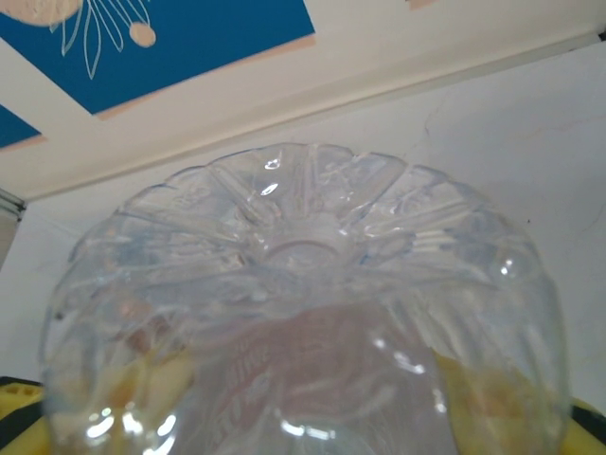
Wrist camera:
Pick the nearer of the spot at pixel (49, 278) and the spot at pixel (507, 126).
The spot at pixel (507, 126).

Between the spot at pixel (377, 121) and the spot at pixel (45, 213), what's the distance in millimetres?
715 mm.

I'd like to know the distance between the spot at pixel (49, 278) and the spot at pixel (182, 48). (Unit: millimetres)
487 mm.

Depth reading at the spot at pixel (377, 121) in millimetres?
571 mm.

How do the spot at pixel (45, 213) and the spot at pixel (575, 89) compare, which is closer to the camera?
The spot at pixel (575, 89).

